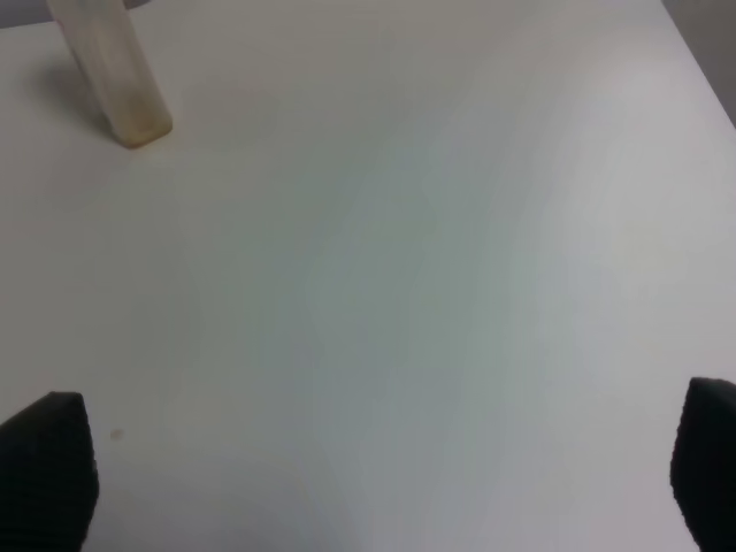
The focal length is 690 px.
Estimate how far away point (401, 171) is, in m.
0.48
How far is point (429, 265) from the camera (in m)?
0.42
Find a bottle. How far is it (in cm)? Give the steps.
Location: (113, 75)
Opposite edges: (85, 77), (142, 49)
Size in the image = sqrt((142 - 85)**2 + (77 - 49)**2) = 64 px
Actual size ~ 4.1 cm
Depth = focal length * actual size / size in the image = 690 * 4.1 / 64 = 44.2 cm
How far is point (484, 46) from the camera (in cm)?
55.5
